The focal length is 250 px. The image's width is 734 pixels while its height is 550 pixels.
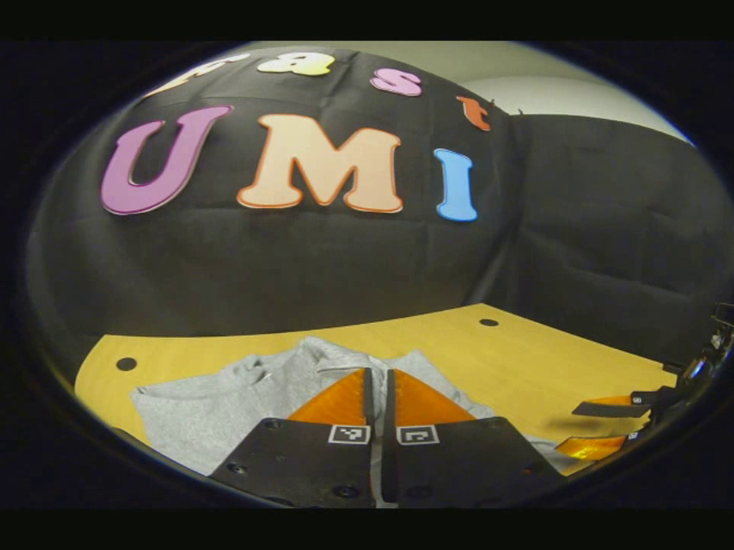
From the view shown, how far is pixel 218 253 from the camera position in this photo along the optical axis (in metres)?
0.401

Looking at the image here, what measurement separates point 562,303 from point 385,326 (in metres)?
0.616

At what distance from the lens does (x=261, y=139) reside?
1.229 ft

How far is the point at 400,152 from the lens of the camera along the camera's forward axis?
1.696 feet

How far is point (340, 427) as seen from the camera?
0.068 m

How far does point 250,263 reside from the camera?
0.439 metres

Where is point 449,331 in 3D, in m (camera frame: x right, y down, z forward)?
(0.215, 0.169, 0.594)

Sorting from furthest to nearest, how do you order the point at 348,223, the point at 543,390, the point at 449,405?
the point at 348,223
the point at 543,390
the point at 449,405

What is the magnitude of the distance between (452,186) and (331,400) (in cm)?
65.1

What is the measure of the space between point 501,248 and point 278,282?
2.428ft

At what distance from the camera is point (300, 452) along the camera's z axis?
5.2 centimetres

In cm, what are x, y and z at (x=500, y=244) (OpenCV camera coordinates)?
(47.5, -12.6, 77.7)

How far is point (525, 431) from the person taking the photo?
0.222 metres

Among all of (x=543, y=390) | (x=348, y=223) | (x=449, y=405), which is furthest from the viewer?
(x=348, y=223)

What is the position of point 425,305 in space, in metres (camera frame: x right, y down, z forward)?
(0.171, 0.100, 0.694)

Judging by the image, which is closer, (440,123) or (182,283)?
(182,283)

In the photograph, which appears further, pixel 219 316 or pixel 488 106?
pixel 488 106

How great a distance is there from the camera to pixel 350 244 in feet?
1.766

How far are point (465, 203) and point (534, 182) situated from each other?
0.333 meters

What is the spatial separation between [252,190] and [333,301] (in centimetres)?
32.6

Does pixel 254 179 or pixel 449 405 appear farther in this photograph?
pixel 254 179

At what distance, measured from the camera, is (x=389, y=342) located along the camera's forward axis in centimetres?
53.2

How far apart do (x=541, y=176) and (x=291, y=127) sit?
0.791 meters
